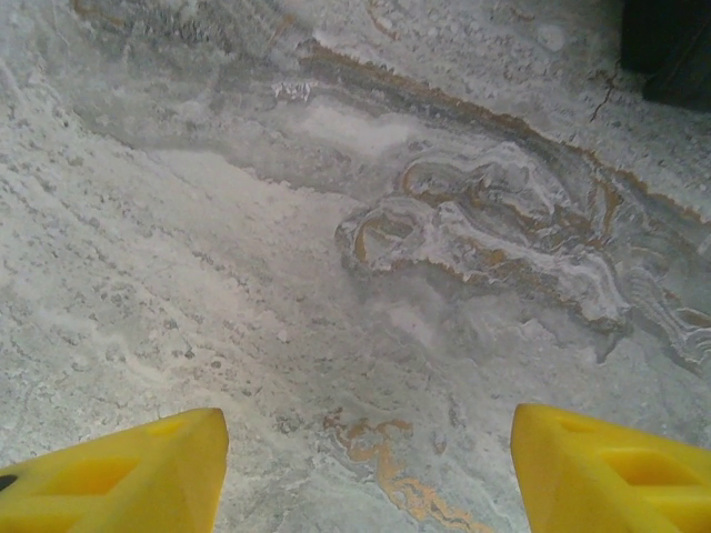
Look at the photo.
Find the distance between pixel (123, 133) and the camera.
A) 18.4 centimeters B) 13.0 centimeters
Answer: B) 13.0 centimeters
How far does the camera sit from pixel (470, 134)?
A) 29.8 centimeters B) 60.0 centimeters C) 7.4 centimeters D) 14.8 centimeters
Answer: D) 14.8 centimeters
Depth ordering question: pixel (662, 252) in front of pixel (191, 394) relative to the camera?
A) No B) Yes
Answer: A) No
what depth is pixel (448, 100) at
A) 7.6 centimeters B) 28.7 centimeters C) 14.8 centimeters
Answer: C) 14.8 centimeters
Checking: how far is pixel (310, 162) from my camera right now?
A) 24.7 centimeters B) 44.0 centimeters C) 13.8 centimeters
Answer: C) 13.8 centimeters
Give the 3D distance separating pixel (470, 134) and pixel (394, 272).
A) 5.4 centimeters B) 11.6 centimeters
Answer: A) 5.4 centimeters
What is the distance between the camera and pixel (394, 272)?
A) 29.6 centimeters B) 3.1 centimeters C) 6.6 centimeters D) 14.0 centimeters
Answer: D) 14.0 centimeters
